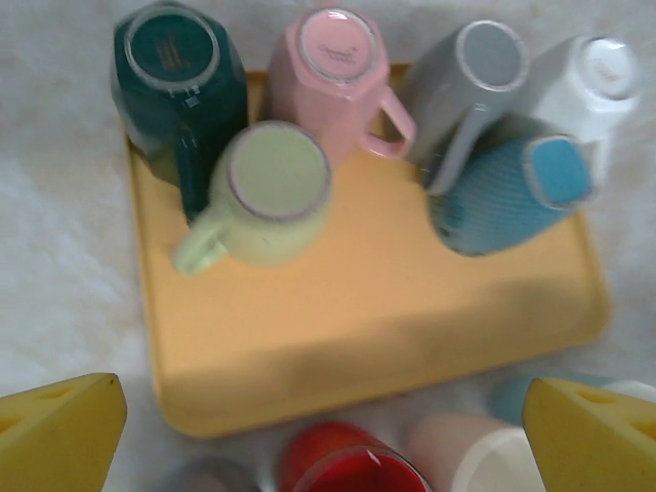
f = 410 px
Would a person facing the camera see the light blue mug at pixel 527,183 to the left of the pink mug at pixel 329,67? yes
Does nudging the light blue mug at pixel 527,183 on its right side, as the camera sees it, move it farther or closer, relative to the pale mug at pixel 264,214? closer
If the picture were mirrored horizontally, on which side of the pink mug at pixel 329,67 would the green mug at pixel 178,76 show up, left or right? right
